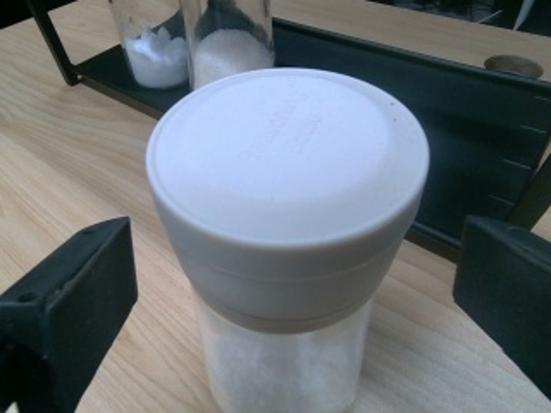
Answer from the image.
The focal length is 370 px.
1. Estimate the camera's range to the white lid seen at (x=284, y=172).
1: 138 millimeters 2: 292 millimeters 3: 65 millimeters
3
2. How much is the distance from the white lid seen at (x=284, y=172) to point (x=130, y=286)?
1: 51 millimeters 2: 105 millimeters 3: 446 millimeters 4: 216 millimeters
1
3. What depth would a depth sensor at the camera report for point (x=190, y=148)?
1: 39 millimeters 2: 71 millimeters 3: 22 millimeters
2
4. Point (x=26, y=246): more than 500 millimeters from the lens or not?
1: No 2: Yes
1
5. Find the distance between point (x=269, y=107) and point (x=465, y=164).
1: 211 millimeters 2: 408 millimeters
1
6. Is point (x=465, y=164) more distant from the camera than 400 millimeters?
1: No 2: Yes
1
